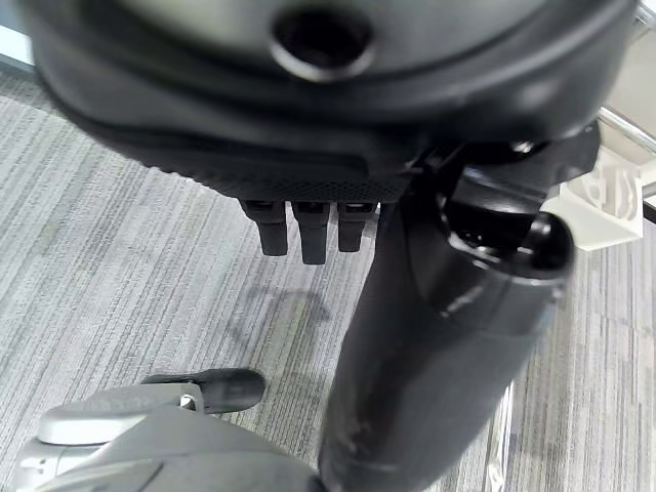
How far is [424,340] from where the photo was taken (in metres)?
0.06

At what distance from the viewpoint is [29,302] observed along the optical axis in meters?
0.48

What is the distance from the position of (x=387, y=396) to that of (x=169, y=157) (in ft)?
0.22

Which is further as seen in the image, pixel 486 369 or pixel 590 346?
pixel 590 346

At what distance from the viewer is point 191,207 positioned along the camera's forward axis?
0.57 metres

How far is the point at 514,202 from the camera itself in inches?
2.26

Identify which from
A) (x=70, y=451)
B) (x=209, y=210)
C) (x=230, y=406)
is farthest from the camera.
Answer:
(x=209, y=210)

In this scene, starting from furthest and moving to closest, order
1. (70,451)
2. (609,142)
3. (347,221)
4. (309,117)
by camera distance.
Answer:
(609,142) > (70,451) > (347,221) > (309,117)

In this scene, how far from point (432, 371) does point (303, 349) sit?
0.55 metres

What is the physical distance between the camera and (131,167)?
21.74 inches

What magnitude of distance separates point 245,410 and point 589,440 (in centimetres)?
78.4

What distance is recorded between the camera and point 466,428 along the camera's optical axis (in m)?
0.07

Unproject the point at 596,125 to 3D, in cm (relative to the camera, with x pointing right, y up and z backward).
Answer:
(5.0, 2.7, -6.1)

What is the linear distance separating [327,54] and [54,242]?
64.4 cm

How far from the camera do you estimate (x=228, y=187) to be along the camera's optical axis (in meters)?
0.08

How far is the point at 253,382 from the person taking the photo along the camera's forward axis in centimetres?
53.5

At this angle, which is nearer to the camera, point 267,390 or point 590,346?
point 267,390

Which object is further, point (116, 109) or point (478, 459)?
point (478, 459)

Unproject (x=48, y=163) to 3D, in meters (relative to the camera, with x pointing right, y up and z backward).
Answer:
(-0.480, 0.162, -0.518)

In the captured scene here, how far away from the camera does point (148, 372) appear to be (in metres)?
0.51

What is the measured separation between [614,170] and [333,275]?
0.73m

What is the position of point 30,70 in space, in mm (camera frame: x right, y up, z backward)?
(-530, 328, -528)

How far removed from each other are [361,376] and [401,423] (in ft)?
0.04
